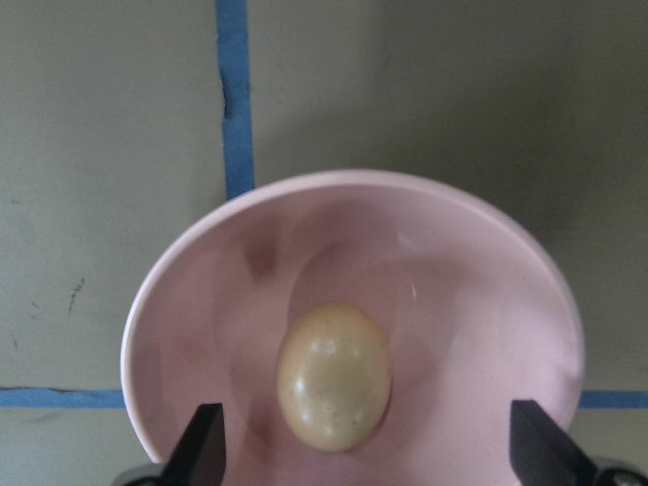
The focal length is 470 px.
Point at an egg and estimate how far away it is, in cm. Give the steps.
Location: (334, 361)
Edges: (334, 303), (334, 451)
Span in pixels = 451 - 303 = 148 px
True span: about 5.5 cm
Distance = focal length * true span / span in pixels = 470 * 5.5 / 148 = 17.5 cm
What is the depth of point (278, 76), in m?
0.158
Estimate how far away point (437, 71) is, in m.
0.158
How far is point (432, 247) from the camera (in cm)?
16.3
